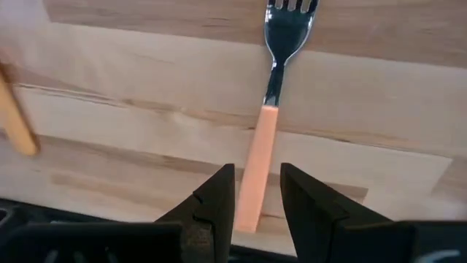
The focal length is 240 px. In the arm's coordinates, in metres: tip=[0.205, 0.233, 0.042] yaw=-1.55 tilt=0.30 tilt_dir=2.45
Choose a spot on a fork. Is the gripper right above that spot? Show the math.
Fork: pixel (287, 20)
Spot straight below the gripper: (271, 114)
Error right in the image ≈ 0.004 m
Error up in the image ≈ 0.056 m
Image right, in the arm's axes = (cos(yaw), sin(yaw)) = (cos(-1.55), sin(-1.55)) = (0.021, -1.000)
Image up, in the arm's axes = (-sin(yaw), cos(yaw)) = (1.000, 0.021)
Move = error right × image right + error up × image up = 0.004 × (0.021, -1.000) + 0.056 × (1.000, 0.021) = (0.056, -0.003) m
Target = tip + move = (0.205, 0.233) + (0.056, -0.003) = (0.261, 0.230) m
Distance to move = √(0.056² + (-0.003)²) = 0.056 m
Lined up (within 0.02 m)? 0.056 ≥ 0.02, so no
